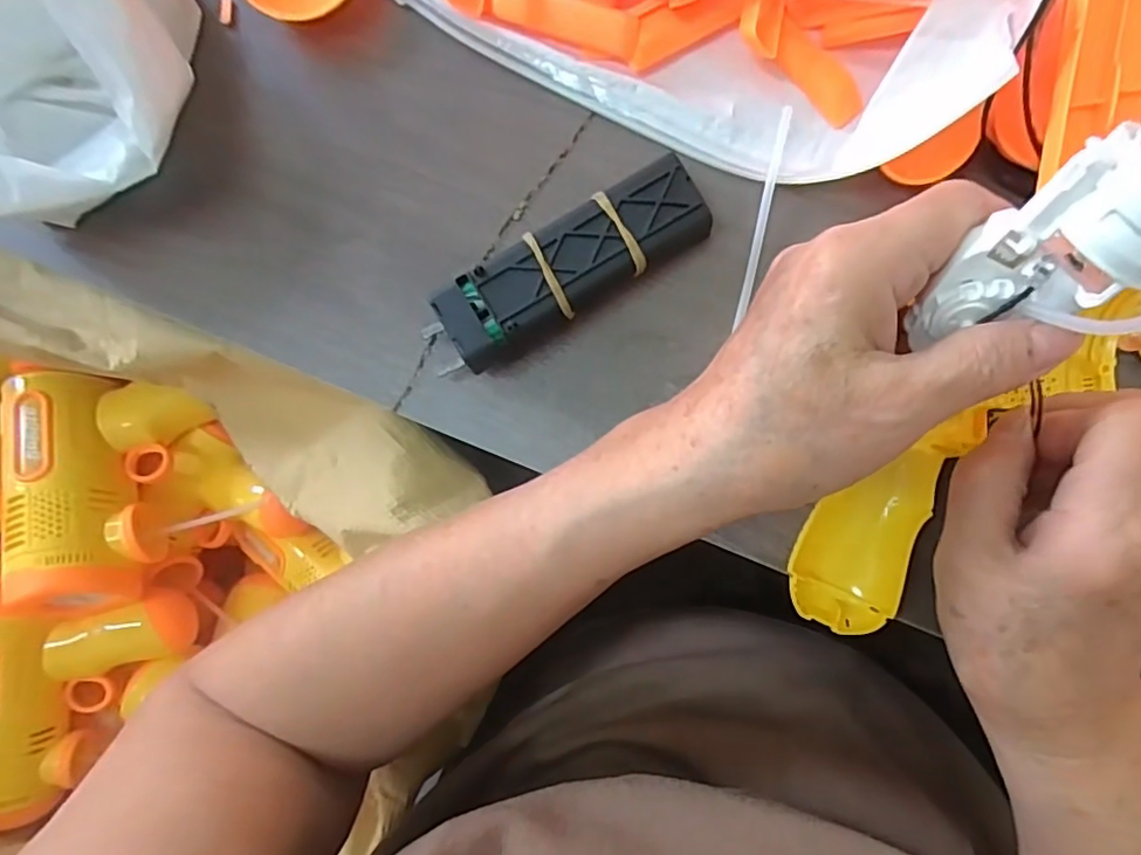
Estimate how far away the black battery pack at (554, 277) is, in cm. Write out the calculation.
Edge pixels: (447, 340), (696, 187)
Physical span: about 11.4 cm
Span in pixels = sqrt((696 - 447)^2 + (340 - 187)^2) = 292 px
Focal length: about 650 px
Depth = focal length * physical span / span in pixels = 650 * 11.4 / 292 = 25.4 cm
